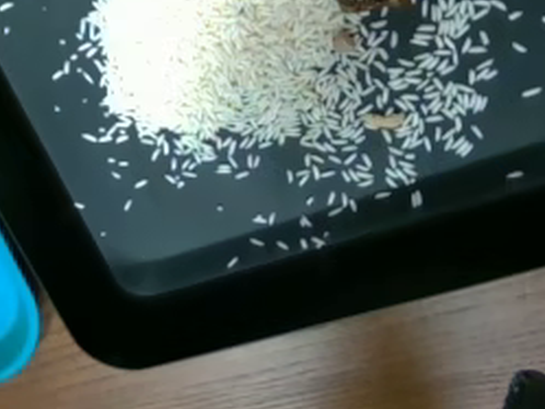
Operator: What depth does the camera see the point at (x=187, y=64) at?
Robot: approximately 28.1 centimetres
Operator: I'd like to know the distance between the point at (x=130, y=82) and the point at (x=187, y=64).
Robot: approximately 2.5 centimetres
Operator: Is the point at (x=303, y=66) in front of the point at (x=458, y=357), as seen from the camera? True or false?
Robot: true
Operator: More than 57 centimetres between the camera and the point at (x=430, y=274)? True or false?
Robot: false
Operator: How far back from the lens is the point at (x=515, y=5)?
Robot: approximately 27.0 centimetres
Operator: I'd like to know the distance between the point at (x=458, y=357) and the point at (x=515, y=5).
Robot: approximately 16.1 centimetres
Operator: What is the true 3D distance from the point at (x=430, y=274) to the point at (x=303, y=66)?
Robot: approximately 9.8 centimetres
